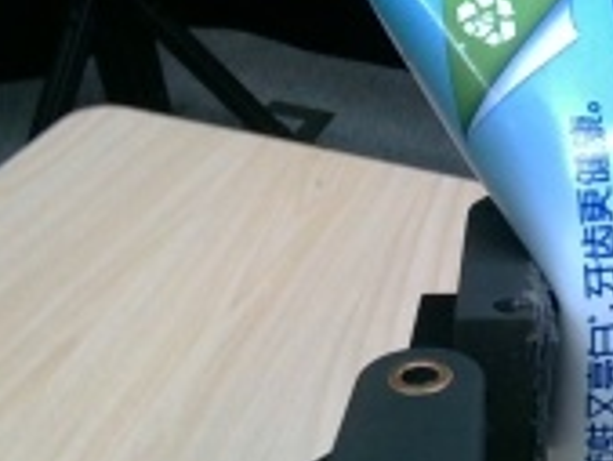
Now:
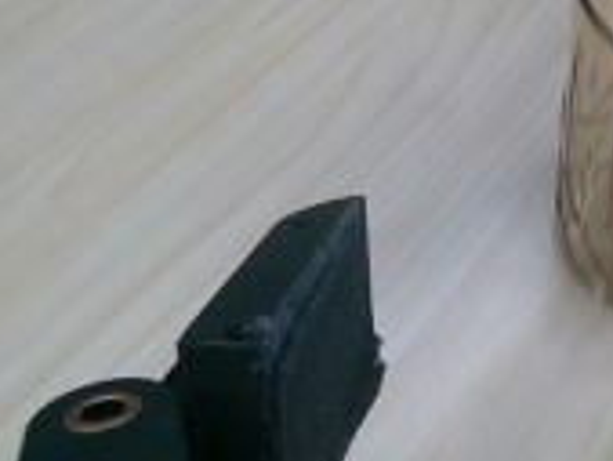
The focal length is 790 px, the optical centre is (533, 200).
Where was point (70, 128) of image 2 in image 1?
out of view
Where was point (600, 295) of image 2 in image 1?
out of view
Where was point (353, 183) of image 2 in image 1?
out of view
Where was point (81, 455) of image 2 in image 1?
on the gripper
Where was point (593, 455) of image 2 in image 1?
out of view
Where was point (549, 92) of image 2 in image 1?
out of view
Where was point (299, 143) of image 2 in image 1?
out of view
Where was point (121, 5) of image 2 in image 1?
out of view
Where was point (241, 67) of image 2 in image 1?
out of view
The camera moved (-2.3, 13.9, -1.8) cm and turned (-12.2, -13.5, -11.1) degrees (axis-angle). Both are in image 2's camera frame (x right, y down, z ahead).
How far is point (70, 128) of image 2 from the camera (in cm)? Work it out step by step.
In image 1: out of view, so can't triangulate
Depth by eye: about 27.7 cm
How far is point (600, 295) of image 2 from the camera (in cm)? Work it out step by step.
In image 1: out of view, so can't triangulate
Depth by eye: about 24.9 cm
